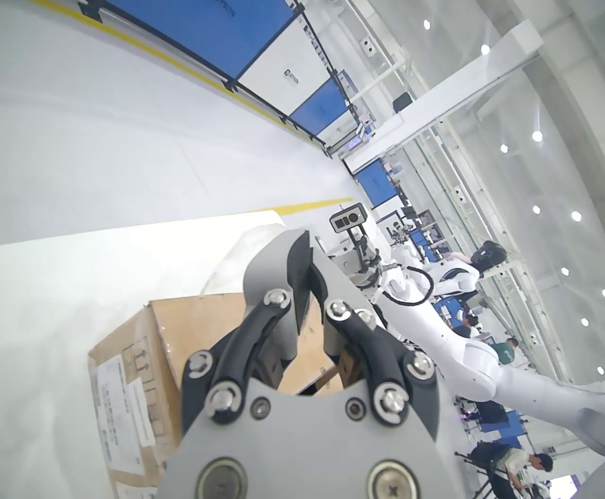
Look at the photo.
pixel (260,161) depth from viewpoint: 2552mm
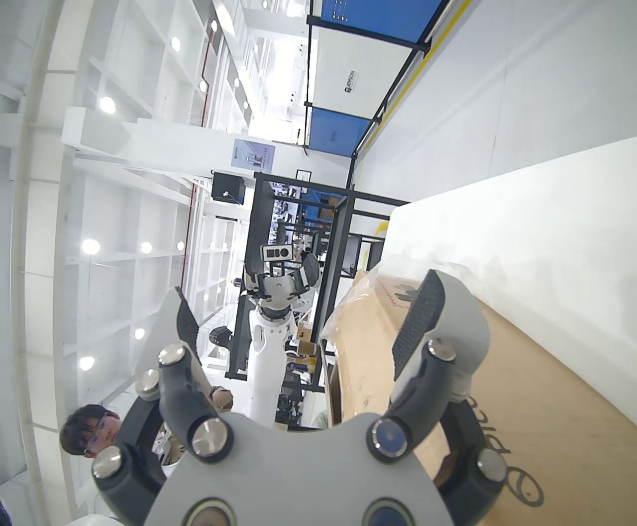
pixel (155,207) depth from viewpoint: 4515mm
